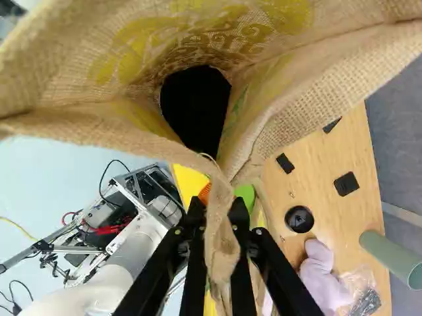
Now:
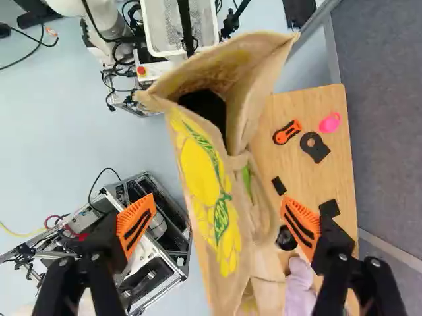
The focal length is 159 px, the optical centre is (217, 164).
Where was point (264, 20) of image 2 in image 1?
out of view
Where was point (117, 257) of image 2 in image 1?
on the gripper
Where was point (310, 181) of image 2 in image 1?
[322, 154]
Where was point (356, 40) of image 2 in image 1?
out of view
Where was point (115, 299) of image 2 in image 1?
on the gripper
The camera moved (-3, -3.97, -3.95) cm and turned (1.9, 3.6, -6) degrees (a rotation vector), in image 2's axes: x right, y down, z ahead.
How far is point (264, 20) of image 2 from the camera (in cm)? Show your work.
Match in image 1: out of view, so can't triangulate
Depth ≈ 111.9 cm
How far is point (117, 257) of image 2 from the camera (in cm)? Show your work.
Match in image 1: it moves with the camera, so can't triangulate
Depth ≈ 11.4 cm
